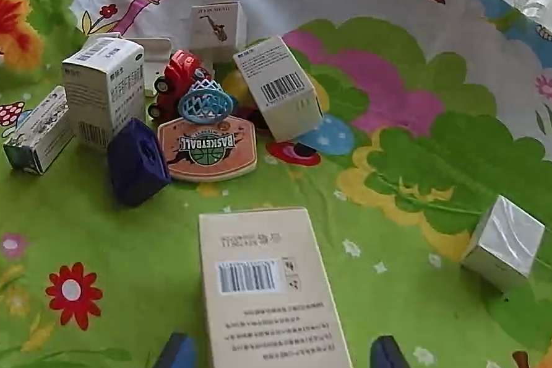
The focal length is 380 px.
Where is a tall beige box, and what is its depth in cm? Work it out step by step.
Pixel: (275, 317)
Endpoints: (207, 335), (337, 313)
Size in the image = sqrt((337 - 207)**2 + (335 - 313)**2) = 132 px
True size ~ 5.1 cm
Depth = focal length * true size / size in the image = 380 * 5.1 / 132 = 14.7 cm
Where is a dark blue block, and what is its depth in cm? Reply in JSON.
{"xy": [137, 164], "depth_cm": 20.2}
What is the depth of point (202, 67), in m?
0.263
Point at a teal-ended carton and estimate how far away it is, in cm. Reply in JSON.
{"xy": [40, 140], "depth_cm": 20.9}
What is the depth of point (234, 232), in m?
0.162
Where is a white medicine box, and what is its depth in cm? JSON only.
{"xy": [105, 94], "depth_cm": 20.0}
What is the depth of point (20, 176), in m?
0.220
